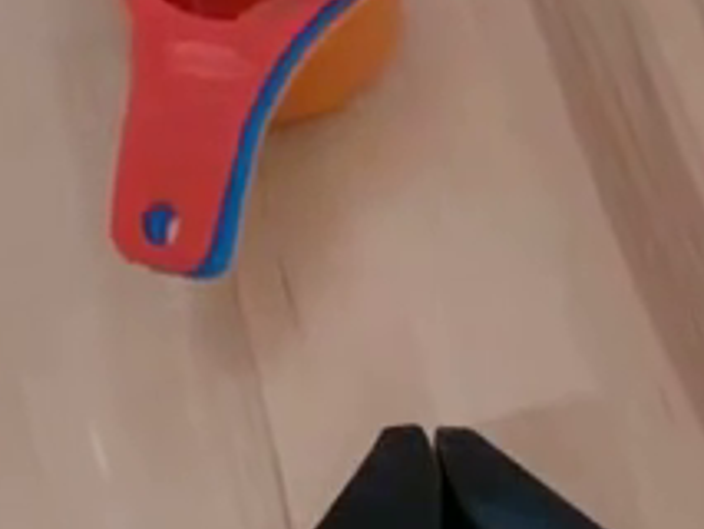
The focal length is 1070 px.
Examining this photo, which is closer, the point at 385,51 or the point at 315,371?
the point at 315,371

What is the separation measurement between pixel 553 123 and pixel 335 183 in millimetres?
69

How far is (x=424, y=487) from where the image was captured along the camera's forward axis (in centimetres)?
8.9

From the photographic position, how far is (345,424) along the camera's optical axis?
1.003 ft

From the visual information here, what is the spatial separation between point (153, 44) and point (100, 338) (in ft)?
0.302

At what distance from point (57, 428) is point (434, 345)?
0.372 feet

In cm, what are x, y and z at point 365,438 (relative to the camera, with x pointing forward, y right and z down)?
(30.3, 0.4, 4.9)

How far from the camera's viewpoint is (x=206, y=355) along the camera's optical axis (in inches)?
12.51

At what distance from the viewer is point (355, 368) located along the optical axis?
1.022 ft

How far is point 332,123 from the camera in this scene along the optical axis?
340 millimetres

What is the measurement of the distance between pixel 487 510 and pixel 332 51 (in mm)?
245

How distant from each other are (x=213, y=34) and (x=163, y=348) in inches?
3.74

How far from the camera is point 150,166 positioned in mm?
282

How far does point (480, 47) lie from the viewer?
345 millimetres

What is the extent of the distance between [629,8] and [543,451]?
14.5cm

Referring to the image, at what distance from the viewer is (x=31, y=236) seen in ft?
1.111

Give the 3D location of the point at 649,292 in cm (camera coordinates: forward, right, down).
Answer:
(30.9, 8.5, 0.8)

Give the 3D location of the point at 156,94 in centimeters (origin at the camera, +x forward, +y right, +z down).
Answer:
(28.4, -5.2, -4.5)

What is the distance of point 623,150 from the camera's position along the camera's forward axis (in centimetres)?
32.7
